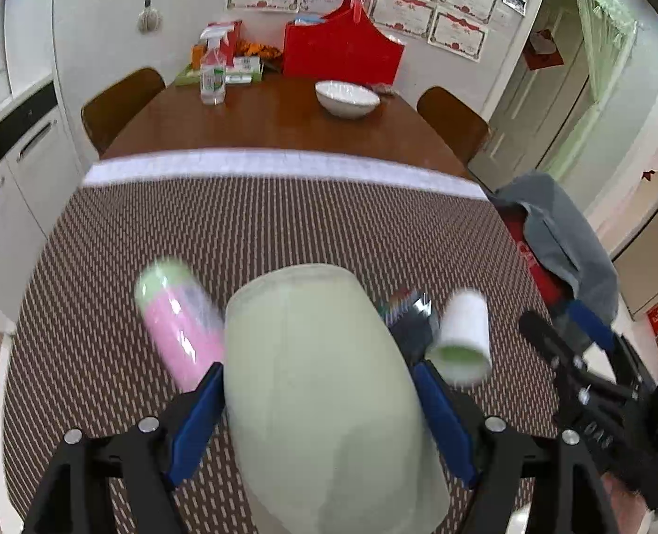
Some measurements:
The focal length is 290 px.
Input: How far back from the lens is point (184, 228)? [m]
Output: Point (184, 228) is at a depth of 0.354 meters.
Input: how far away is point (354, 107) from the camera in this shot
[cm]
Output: Point (354, 107) is at a depth of 62.7 centimeters.
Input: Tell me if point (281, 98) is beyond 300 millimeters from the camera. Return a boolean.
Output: true
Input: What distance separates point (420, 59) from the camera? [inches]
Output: The distance from the camera to point (420, 59) is 39.0 inches.
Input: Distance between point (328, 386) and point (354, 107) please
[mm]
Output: The distance of point (328, 386) from point (354, 107) is about 692 millimeters.
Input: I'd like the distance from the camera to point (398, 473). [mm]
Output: From the viewpoint of this photo, point (398, 473) is 74 millimeters away.
